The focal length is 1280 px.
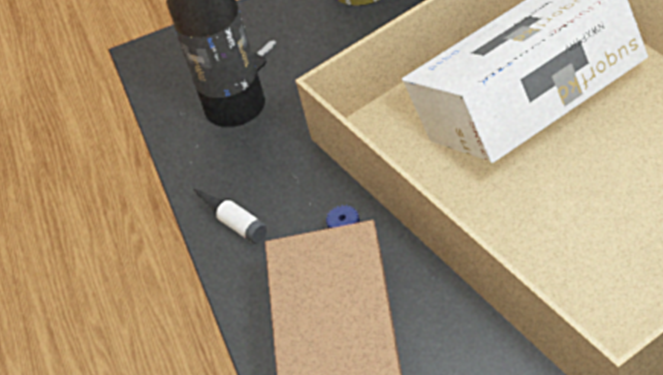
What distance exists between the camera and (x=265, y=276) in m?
1.084

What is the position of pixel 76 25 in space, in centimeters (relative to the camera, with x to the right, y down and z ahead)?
(-52.3, -33.4, 263.4)

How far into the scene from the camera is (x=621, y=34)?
3.581ft

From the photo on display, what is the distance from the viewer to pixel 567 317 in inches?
35.93

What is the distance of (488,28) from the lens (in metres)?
1.142

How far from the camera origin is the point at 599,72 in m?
1.090

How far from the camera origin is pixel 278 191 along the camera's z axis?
114.6 centimetres

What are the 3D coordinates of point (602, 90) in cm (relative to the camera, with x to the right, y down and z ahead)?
(24.6, -8.7, 115.3)

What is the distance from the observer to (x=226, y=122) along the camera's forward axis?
1.207 m

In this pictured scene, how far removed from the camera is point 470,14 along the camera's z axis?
120.9 cm

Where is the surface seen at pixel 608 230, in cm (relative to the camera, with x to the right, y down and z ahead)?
(22.7, 3.6, 104.8)

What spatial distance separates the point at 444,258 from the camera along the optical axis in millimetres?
1056
